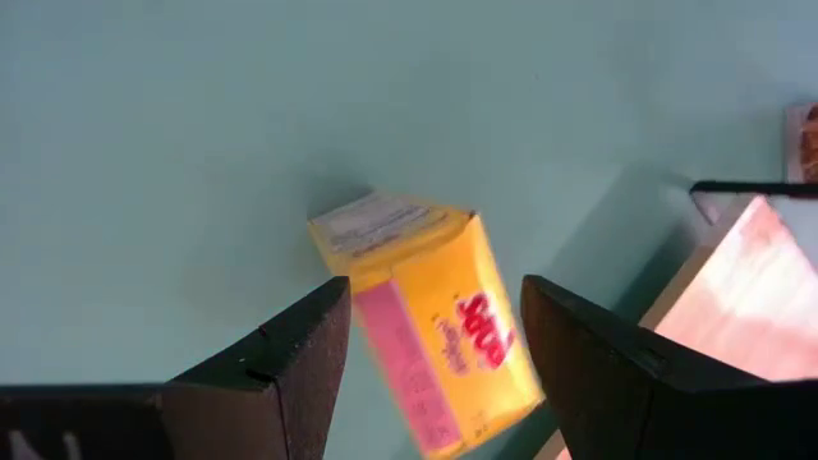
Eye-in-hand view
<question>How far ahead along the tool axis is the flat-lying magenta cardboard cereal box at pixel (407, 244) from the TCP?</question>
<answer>Roughly 1.7 centimeters.</answer>
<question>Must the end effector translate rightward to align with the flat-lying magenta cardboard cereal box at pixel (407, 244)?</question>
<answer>No.</answer>
